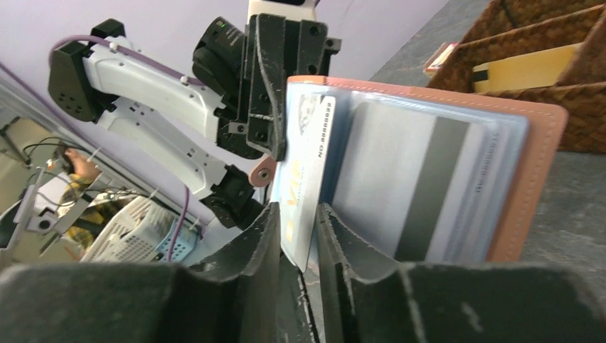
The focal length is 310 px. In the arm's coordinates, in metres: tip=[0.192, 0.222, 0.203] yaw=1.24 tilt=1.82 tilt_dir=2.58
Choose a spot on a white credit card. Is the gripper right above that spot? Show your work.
White credit card: pixel (310, 107)
Spot straight below the gripper: (312, 220)
Gap right in the image ≈ 0.030 m
Gap up in the image ≈ 0.033 m
Image right, in the arm's axes = (cos(yaw), sin(yaw)) = (cos(1.24), sin(1.24)) = (0.325, 0.946)
Image up, in the arm's axes = (-sin(yaw), cos(yaw)) = (-0.946, 0.325)
Move = gap right · image right + gap up · image up = 0.030 · (0.325, 0.946) + 0.033 · (-0.946, 0.325) = (-0.021, 0.039) m
Goal = tip + move = (0.192, 0.222) + (-0.021, 0.039) = (0.171, 0.261) m
Distance to move = √((-0.021)² + 0.039²) = 0.044 m
Lined up (within 0.02 m)? 0.044 ≥ 0.02, so no
